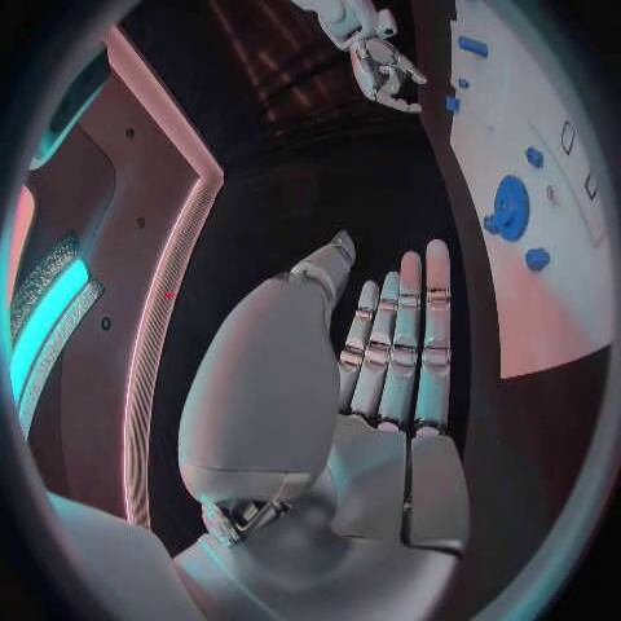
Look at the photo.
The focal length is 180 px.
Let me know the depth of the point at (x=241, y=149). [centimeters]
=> Looking through the camera, the point at (x=241, y=149) is about 122.0 centimeters away.
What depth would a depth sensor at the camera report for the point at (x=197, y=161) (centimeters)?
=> The point at (x=197, y=161) has a depth from the camera of 113.2 centimeters.
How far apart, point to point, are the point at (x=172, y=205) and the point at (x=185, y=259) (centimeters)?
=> The straight-line distance between the point at (x=172, y=205) and the point at (x=185, y=259) is 41.2 centimeters.
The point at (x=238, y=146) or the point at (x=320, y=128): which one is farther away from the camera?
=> Of the point at (x=238, y=146) and the point at (x=320, y=128), the one with the larger depth is the point at (x=238, y=146).
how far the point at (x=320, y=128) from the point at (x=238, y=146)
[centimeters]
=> In the real scene, the point at (x=320, y=128) and the point at (x=238, y=146) are separated by 75.5 centimeters, point to point.
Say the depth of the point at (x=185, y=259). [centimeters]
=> The camera depth at the point at (x=185, y=259) is 117.0 centimeters.
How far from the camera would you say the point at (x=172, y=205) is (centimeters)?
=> Measured from the camera, the point at (x=172, y=205) is 107.5 centimeters away.
